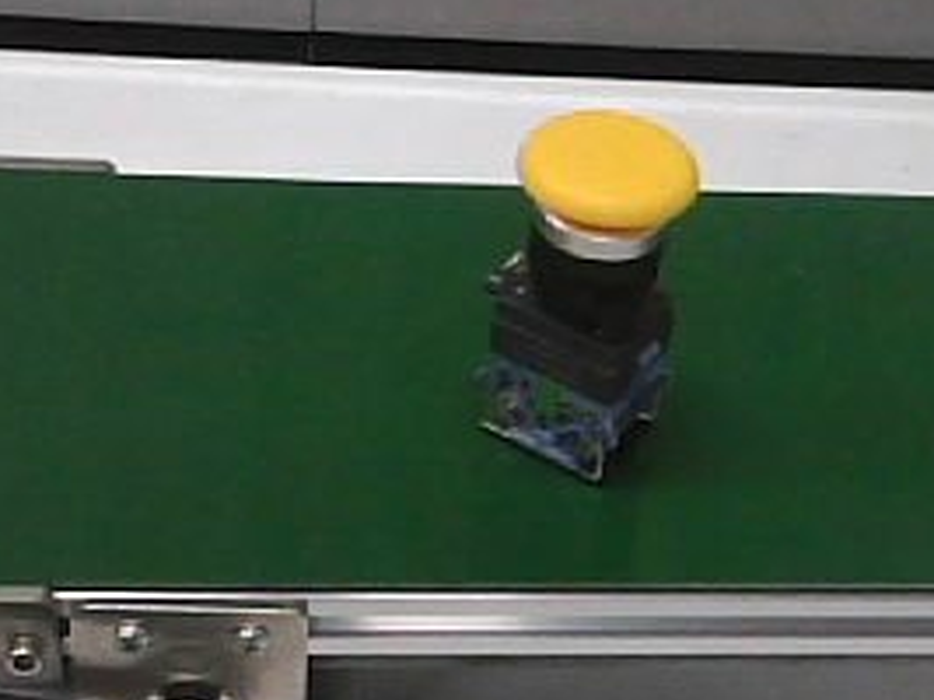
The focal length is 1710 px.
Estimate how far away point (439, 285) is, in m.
0.438
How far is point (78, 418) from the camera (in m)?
0.390
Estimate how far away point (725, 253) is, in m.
0.458
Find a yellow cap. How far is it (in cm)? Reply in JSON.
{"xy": [613, 173], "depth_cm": 34.5}
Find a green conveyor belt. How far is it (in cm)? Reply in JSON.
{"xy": [148, 383], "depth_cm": 40.1}
